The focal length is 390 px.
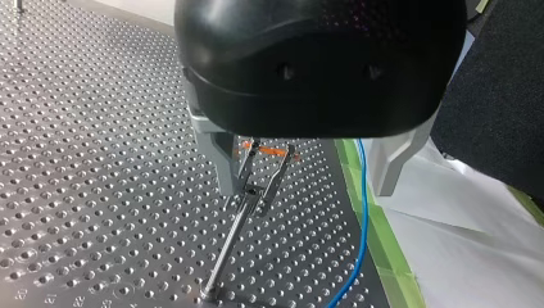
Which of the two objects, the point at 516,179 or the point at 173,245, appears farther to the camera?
the point at 516,179

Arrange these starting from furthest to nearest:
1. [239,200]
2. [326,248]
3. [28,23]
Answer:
1. [28,23]
2. [326,248]
3. [239,200]

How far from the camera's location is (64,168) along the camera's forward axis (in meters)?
0.404

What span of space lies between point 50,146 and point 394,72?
432mm

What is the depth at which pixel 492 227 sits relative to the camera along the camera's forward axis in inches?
25.50

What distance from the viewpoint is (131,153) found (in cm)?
46.0

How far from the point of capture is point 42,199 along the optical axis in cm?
36.3

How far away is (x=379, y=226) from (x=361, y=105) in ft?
1.512

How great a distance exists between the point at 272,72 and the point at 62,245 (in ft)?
1.061

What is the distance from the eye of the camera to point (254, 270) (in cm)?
38.6

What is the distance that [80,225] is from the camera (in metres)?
0.356

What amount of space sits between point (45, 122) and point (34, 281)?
0.218 meters

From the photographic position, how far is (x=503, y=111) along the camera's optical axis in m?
0.793

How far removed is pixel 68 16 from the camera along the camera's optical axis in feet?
2.265

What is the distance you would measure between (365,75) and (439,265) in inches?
19.28

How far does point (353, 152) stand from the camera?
670mm

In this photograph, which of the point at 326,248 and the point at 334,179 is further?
the point at 334,179

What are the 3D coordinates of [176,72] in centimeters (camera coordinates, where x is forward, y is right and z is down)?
(66.7, -17.1, -16.0)

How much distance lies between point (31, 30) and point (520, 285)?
0.817m

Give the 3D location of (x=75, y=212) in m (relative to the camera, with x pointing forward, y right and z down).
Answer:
(0.365, -0.188, 0.043)

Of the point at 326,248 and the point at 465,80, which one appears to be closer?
the point at 326,248

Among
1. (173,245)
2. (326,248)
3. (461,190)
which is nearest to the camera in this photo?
(173,245)

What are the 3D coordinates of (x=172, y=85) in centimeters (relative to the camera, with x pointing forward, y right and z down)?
(62.7, -16.7, -13.0)
